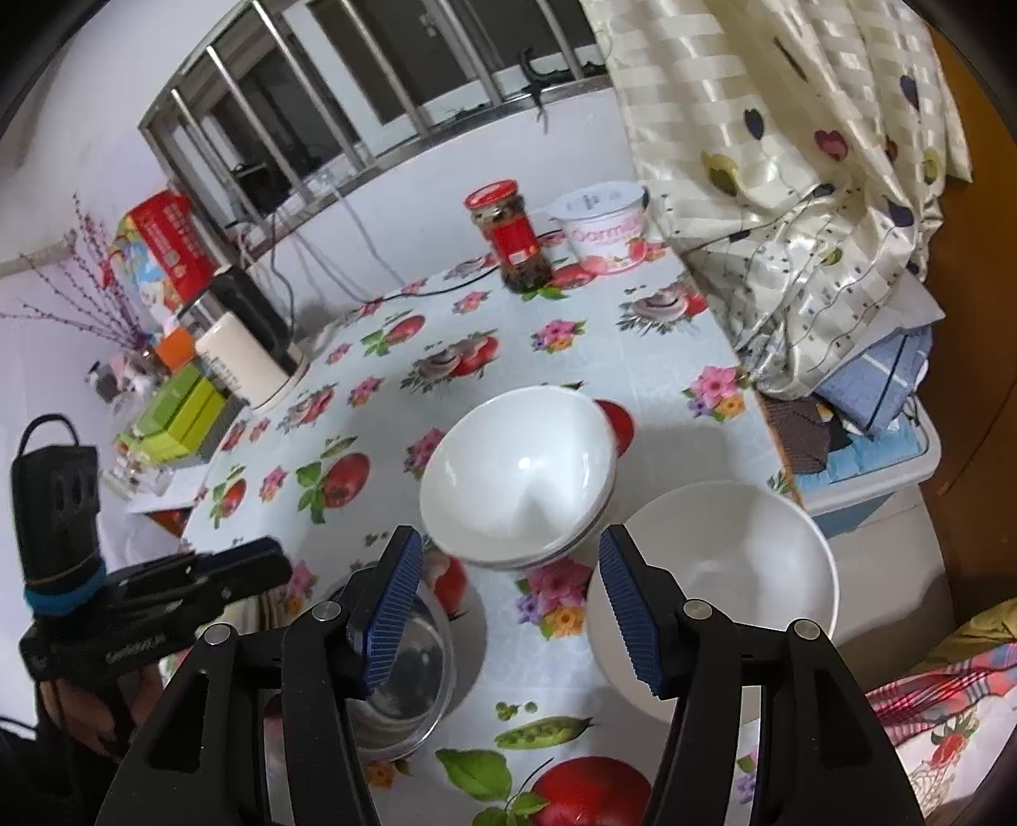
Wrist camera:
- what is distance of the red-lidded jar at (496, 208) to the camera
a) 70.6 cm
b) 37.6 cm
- b) 37.6 cm
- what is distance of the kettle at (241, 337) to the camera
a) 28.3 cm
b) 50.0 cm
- b) 50.0 cm
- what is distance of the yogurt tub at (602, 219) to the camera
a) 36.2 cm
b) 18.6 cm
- a) 36.2 cm
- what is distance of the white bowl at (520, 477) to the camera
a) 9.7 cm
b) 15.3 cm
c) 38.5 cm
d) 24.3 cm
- d) 24.3 cm
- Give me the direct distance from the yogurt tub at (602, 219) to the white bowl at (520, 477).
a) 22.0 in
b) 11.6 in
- b) 11.6 in
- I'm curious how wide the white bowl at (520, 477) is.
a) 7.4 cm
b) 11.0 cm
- b) 11.0 cm
